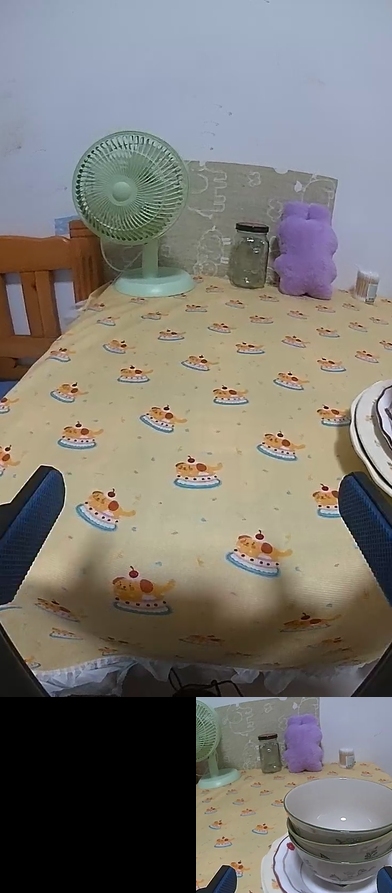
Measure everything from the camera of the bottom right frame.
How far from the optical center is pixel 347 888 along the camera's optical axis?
0.21 metres

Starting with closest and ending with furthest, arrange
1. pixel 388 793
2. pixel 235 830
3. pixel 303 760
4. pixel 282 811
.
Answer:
pixel 388 793
pixel 235 830
pixel 282 811
pixel 303 760

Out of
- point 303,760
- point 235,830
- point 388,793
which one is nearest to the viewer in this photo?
point 388,793

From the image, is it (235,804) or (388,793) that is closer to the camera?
(388,793)

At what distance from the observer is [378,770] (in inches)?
26.69

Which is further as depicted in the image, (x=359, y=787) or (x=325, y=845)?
(x=359, y=787)

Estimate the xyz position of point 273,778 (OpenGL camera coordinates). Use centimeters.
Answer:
(-6.8, 5.7, -67.3)

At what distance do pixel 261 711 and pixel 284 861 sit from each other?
2.129 feet

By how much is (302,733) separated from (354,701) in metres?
0.26

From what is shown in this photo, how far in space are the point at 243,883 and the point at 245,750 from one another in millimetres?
620

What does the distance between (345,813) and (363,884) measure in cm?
9.2

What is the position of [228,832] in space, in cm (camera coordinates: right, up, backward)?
(-14.0, -7.6, -40.0)

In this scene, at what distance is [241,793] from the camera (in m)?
0.58

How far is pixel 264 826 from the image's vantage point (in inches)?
16.10

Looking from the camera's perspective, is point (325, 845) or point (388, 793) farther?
point (388, 793)

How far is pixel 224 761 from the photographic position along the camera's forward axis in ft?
2.64

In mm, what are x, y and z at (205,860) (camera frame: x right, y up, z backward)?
(-162, -114, -322)

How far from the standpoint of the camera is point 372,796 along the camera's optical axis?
23.1cm

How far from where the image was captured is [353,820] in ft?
0.78

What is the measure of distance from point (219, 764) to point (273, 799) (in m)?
0.42

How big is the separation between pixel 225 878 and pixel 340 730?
75.8 centimetres

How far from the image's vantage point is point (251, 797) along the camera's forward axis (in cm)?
54.7

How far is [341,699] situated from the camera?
70.3 centimetres
